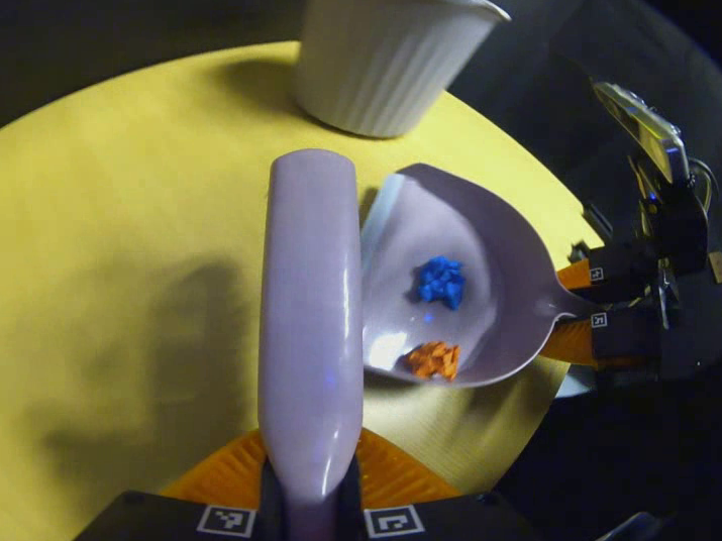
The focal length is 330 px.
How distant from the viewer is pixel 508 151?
45.7 cm

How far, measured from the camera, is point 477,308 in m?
0.272

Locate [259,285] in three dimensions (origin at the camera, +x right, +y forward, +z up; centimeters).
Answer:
(-7.3, 22.4, -1.2)

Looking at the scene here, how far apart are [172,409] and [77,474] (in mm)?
109

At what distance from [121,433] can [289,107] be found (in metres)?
0.404

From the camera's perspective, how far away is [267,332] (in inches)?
4.31

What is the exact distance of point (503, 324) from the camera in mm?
265

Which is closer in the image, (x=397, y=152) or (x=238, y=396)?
(x=238, y=396)

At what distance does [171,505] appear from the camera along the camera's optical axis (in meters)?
0.054

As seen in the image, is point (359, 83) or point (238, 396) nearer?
point (238, 396)

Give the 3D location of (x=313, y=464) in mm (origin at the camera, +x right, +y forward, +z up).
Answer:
(-13, 92, -76)

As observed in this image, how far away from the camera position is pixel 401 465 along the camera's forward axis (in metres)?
0.100

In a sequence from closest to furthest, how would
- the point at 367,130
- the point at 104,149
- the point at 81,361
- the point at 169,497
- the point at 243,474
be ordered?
the point at 169,497, the point at 243,474, the point at 81,361, the point at 104,149, the point at 367,130

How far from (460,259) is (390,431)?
178 mm

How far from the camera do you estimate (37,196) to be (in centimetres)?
17.9

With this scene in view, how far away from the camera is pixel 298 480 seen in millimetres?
89

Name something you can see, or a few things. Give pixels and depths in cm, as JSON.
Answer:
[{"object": "broom", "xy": [310, 317], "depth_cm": 11.1}]

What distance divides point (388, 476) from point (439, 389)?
16.4 cm
